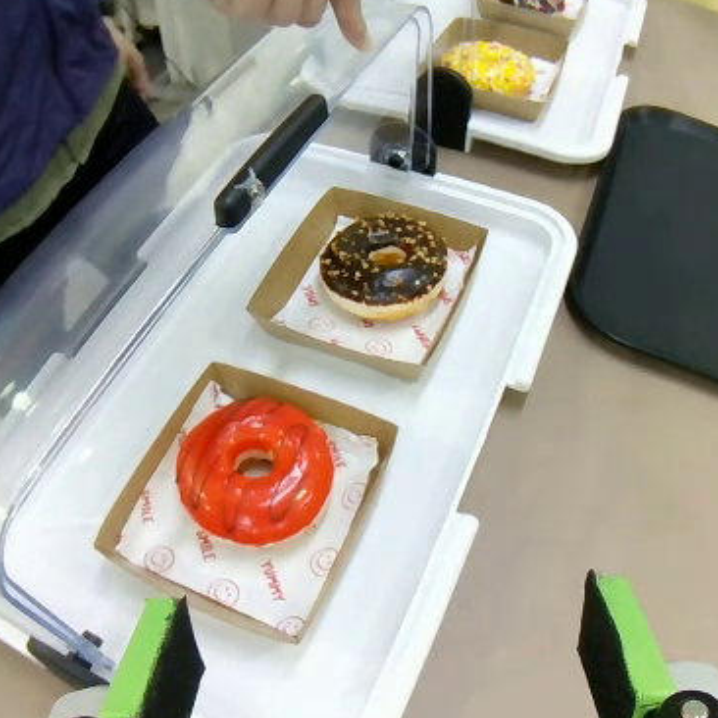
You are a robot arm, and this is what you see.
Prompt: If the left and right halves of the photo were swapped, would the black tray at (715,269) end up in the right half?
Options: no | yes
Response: no

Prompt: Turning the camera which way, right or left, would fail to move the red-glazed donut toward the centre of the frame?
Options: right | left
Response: right

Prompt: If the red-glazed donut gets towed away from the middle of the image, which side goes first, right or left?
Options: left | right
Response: left

